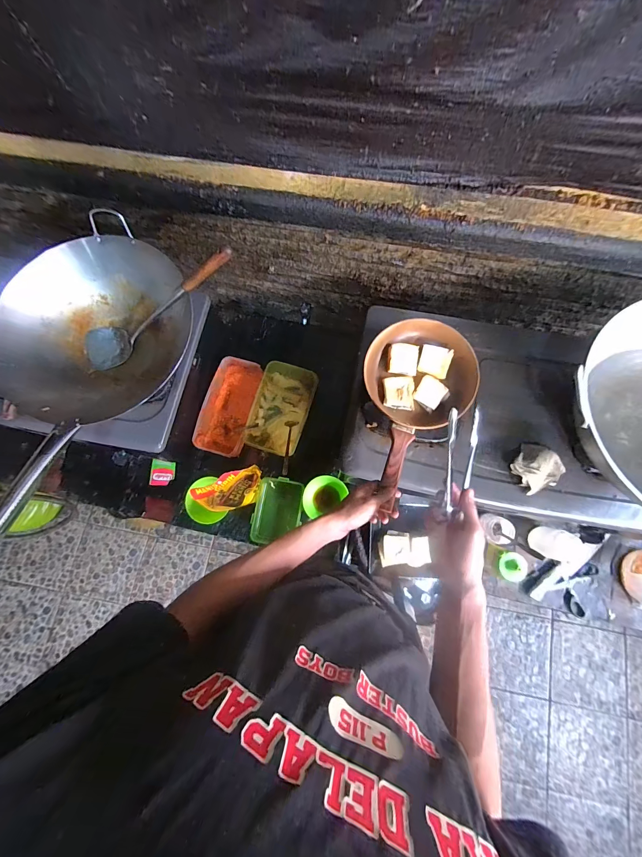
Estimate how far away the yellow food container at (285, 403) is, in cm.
83.9
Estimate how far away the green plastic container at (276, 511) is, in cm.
80.3
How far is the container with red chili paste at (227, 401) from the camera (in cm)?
86.0
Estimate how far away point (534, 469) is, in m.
0.615
